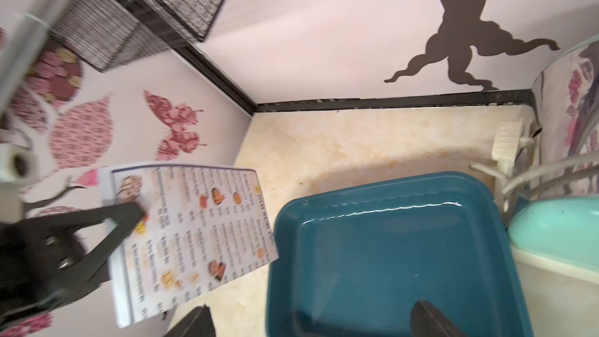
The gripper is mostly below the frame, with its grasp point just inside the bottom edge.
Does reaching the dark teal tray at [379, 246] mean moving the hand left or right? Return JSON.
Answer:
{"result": "right"}
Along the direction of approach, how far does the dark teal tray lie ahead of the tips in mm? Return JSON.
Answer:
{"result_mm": 259}
